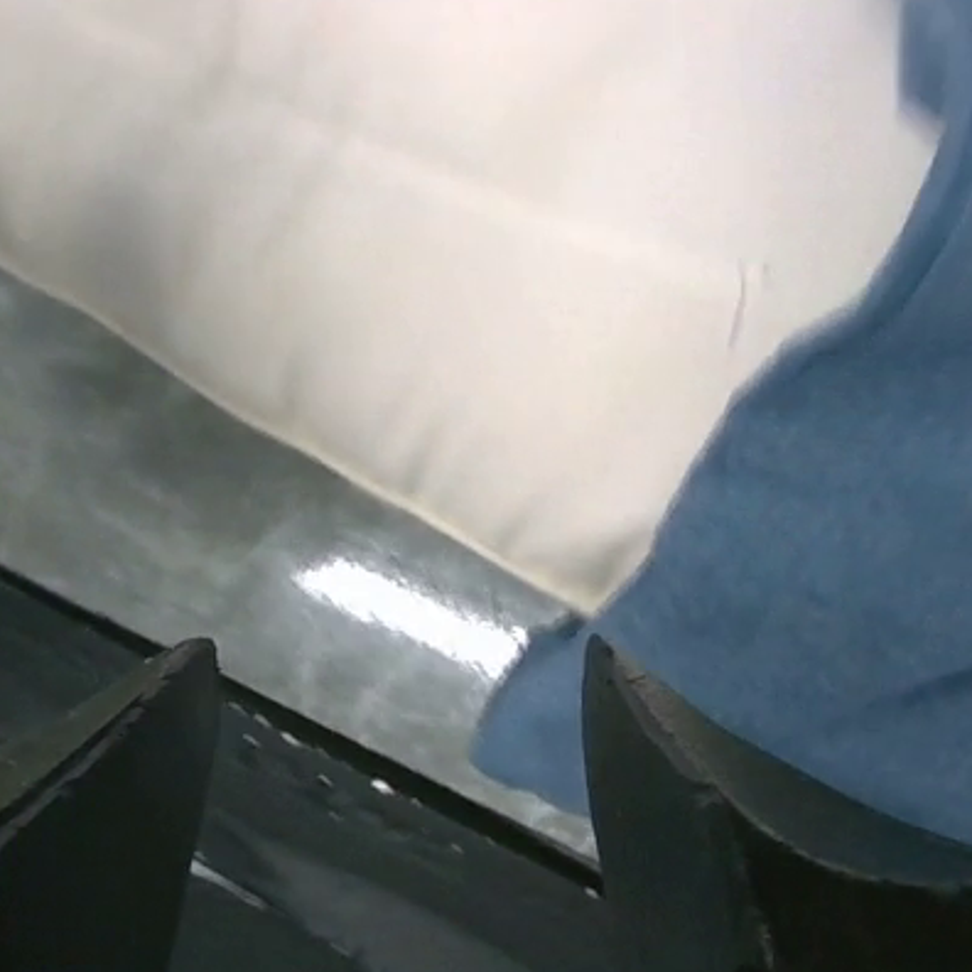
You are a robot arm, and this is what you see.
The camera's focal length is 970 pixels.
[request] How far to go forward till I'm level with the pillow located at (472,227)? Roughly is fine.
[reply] 5 in.
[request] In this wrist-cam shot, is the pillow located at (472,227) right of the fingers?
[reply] Yes.
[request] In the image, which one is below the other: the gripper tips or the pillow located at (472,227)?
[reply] The gripper tips.
